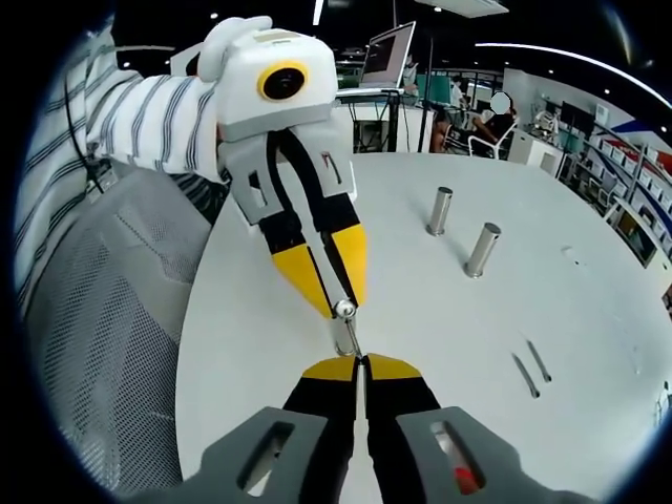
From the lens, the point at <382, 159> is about 503 millimetres away.
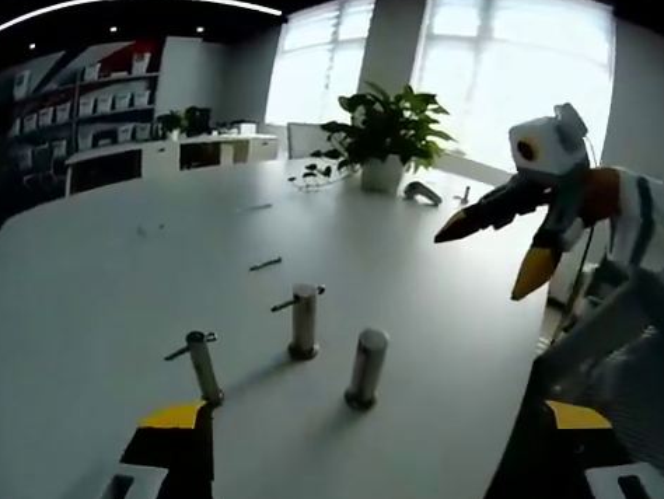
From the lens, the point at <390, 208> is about 748 millimetres away.
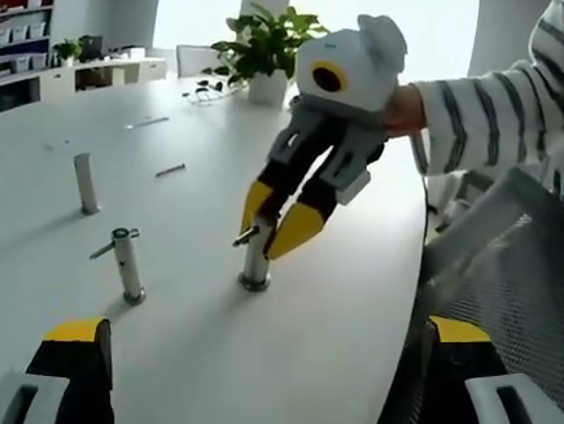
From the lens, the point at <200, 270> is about 225 millimetres away.
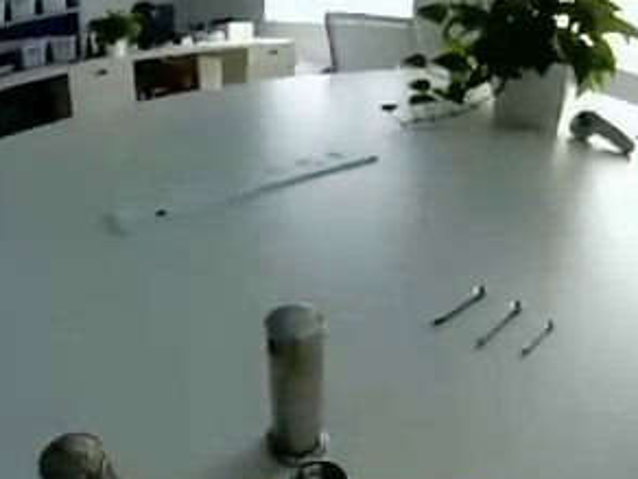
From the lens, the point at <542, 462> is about 165 millimetres away.
